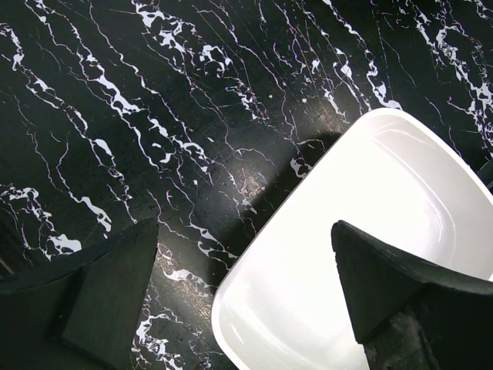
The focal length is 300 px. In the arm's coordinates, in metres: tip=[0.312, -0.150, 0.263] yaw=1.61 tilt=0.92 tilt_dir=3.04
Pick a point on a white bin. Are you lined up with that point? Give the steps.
White bin: at (316, 262)
Going straight down, the gripper lands at: (210, 210)
Offset right in the picture ~ 0.147 m
Offset up in the picture ~ -0.070 m
Picture right, in the arm's axes = (cos(yaw), sin(yaw)) = (cos(1.61), sin(1.61)) = (-0.039, 0.999)
Picture up, in the arm's axes = (-sin(yaw), cos(yaw)) = (-0.999, -0.039)
Move = offset right * picture right + offset up * picture up = 0.147 * (-0.039, 0.999) + (-0.070) * (-0.999, -0.039) = (0.064, 0.150) m
Goal = tip + move = (0.312, -0.150) + (0.064, 0.150) = (0.376, 0.000) m
Length of the move = sqrt(0.064**2 + 0.150**2) = 0.163 m
Lined up (within 0.02 m)? 0.163 >= 0.02, so no
